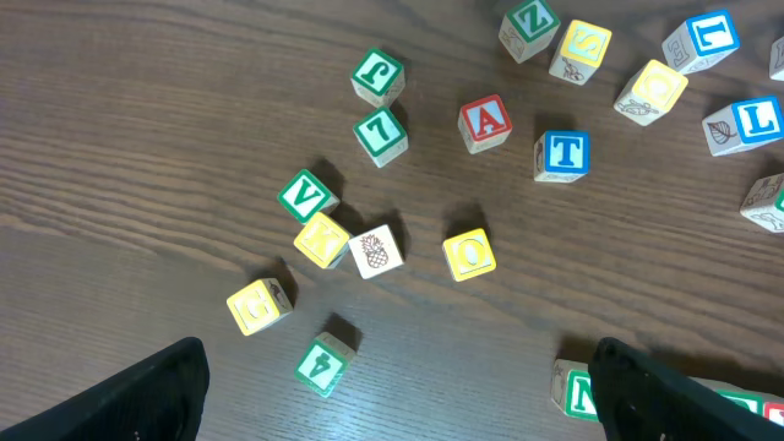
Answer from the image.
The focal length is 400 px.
(1) Is the yellow-faced cube located at (467, 249) narrow enough to fit in a gripper that opens to 1.3 centimeters? Yes or no?
Solution: no
(2) From the camera's view, to reach the yellow block located at (586, 37), which way must the yellow-faced cube located at (467, 249) travel horizontally?
Solution: right
(3) To place the yellow block located at (586, 37) at the yellow-faced cube located at (467, 249), would a person move it down or up in the picture?
Solution: down
(4) To place the blank yellow cube located at (260, 305) at the yellow block located at (586, 37), which direction across the image would it travel, left or right?
Solution: right
(5) For moving the blank yellow cube located at (260, 305) to the yellow block located at (586, 37), state the direction in the image: up or down.
Solution: up
(6) Compared with 1.3 centimeters, is the yellow block located at (586, 37) wider? Yes or no?
Solution: yes
